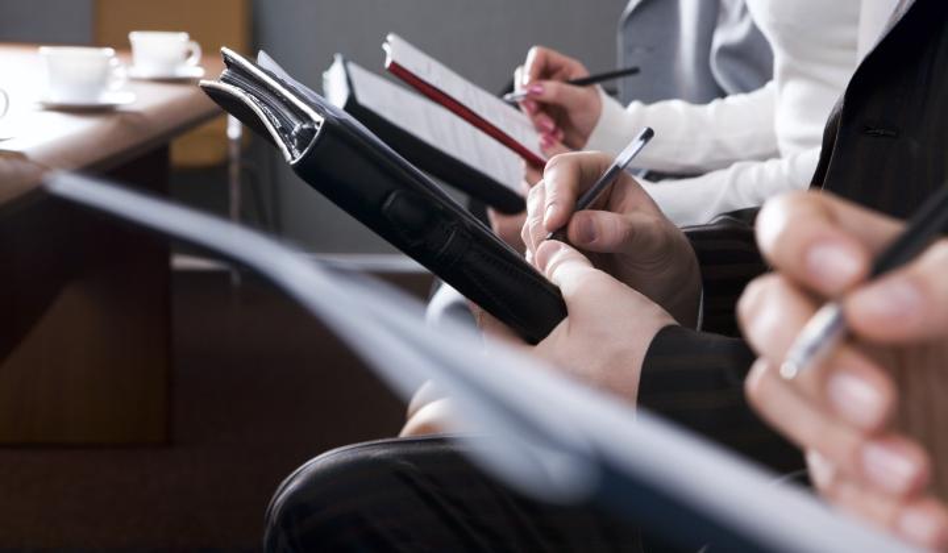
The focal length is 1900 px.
In the comparison between the pen located at column 579, row 82 and the black leather notebook located at column 386, row 194, the closer to the camera is the black leather notebook.
